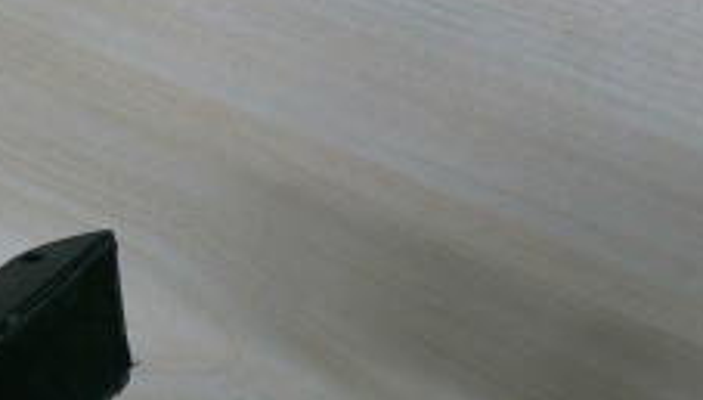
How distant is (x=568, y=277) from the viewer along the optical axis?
0.127 metres

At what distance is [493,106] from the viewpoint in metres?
0.133

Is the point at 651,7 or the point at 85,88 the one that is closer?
the point at 651,7

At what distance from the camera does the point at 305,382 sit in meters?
0.136

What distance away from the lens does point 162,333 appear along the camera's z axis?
14.3 centimetres

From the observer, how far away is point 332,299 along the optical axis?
0.136 metres

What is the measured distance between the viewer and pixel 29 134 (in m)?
0.153

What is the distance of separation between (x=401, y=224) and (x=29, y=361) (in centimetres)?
7.8

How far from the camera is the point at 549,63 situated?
0.132 metres

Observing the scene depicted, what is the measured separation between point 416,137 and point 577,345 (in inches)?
2.01

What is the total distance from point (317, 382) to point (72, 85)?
8.4 cm

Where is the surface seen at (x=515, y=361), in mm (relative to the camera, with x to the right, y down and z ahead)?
(32, 31, 128)

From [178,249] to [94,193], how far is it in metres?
0.023

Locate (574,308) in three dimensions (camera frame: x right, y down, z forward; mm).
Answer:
(43, 21, 127)

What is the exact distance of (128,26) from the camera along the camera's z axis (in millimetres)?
151

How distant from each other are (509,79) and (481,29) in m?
0.012

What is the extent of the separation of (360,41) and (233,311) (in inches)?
2.42

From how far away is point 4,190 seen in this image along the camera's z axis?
153mm

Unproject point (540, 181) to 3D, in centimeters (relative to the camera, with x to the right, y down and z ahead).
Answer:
(3.7, -0.4, 13.0)
